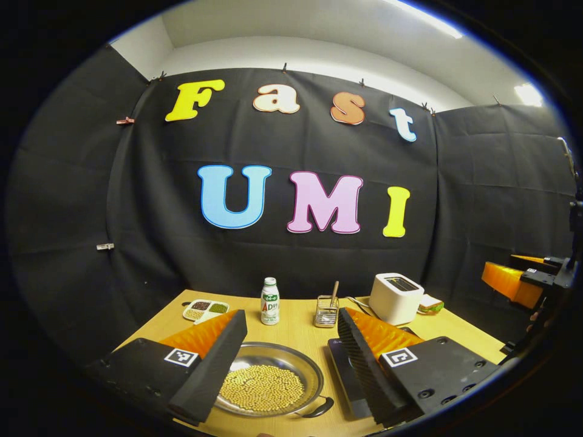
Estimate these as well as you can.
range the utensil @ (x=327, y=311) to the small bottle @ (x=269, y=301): 7.8 inches
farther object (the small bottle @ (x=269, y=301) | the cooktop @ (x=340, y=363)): The small bottle
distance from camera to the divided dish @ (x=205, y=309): 23.7 inches
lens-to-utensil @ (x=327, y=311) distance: 23.0 inches
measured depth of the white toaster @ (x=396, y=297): 20.1 inches
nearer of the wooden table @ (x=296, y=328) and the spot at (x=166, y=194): The wooden table @ (x=296, y=328)
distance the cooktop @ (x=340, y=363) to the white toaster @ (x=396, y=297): 12.1 inches
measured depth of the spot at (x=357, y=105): 34.0 inches
